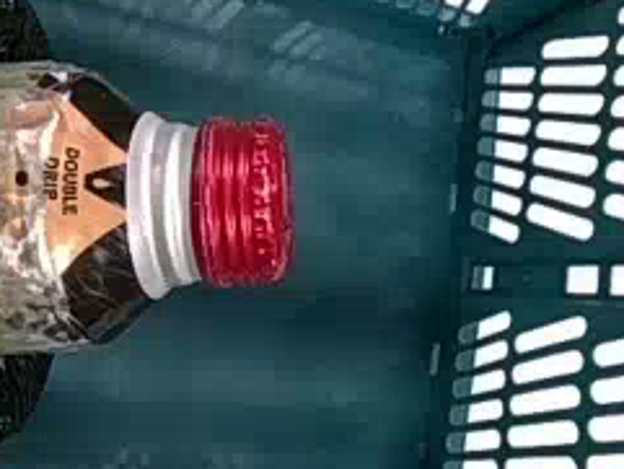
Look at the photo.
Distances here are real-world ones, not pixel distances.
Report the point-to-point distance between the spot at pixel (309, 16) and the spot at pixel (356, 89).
Looks like 48 mm.
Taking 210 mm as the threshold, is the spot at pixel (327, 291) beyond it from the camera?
Yes
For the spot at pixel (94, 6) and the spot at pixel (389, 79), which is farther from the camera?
It's the spot at pixel (389, 79).
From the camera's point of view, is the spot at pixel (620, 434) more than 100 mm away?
Yes
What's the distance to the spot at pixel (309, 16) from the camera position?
About 311 mm from the camera.
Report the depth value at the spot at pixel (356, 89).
Roughly 319 mm.
